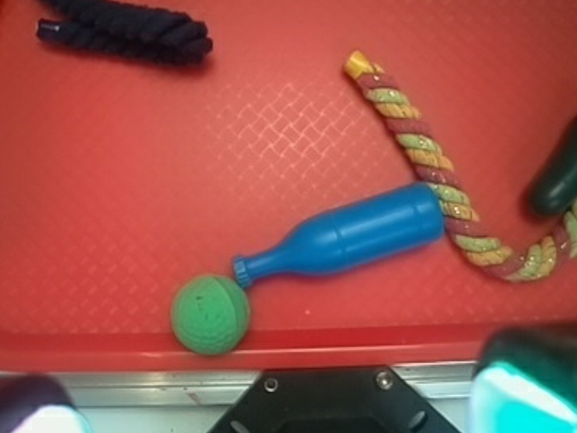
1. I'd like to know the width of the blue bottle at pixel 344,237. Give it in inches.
1.2 inches
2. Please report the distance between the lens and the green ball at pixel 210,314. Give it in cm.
25.7 centimeters
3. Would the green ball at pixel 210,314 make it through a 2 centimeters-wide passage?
No
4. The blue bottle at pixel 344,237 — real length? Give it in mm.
110 millimeters
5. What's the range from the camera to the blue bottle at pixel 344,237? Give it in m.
0.263 meters
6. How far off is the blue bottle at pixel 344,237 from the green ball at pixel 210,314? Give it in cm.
7.6 centimeters
